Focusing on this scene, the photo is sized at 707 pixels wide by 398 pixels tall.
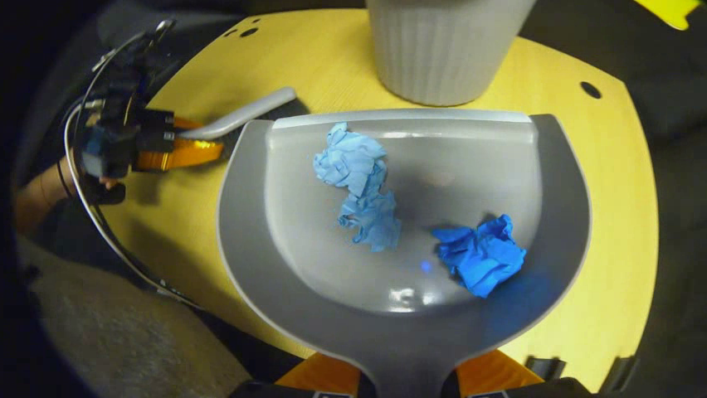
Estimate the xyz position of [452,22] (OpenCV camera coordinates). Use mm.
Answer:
(76, -179, 172)

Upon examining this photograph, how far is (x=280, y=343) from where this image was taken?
265 millimetres

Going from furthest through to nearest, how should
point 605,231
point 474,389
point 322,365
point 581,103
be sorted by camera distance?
1. point 581,103
2. point 605,231
3. point 322,365
4. point 474,389

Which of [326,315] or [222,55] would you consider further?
[222,55]

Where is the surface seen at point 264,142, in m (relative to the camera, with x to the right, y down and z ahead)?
(-0.071, -0.050, 0.197)

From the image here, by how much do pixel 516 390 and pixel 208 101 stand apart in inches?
23.79

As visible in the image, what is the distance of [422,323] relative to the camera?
129 mm

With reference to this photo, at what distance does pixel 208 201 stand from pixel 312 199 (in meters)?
0.257

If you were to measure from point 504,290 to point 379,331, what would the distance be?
0.258ft

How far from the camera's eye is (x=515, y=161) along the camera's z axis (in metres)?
0.156

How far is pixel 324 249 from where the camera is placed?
0.173m

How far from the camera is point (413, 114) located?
171 millimetres

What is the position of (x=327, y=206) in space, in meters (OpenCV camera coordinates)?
(-0.018, 0.005, 0.182)

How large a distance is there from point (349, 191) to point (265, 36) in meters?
0.597

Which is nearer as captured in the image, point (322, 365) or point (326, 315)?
point (322, 365)

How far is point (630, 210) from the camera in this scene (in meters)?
0.221

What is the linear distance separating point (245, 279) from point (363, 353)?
73 mm

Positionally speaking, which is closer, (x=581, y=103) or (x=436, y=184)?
(x=436, y=184)

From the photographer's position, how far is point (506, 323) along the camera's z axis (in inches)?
3.92

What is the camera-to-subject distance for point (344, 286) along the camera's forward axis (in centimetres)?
16.0

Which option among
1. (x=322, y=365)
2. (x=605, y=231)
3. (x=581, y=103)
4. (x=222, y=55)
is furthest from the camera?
(x=222, y=55)

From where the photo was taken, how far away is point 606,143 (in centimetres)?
27.0

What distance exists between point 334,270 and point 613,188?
0.391m
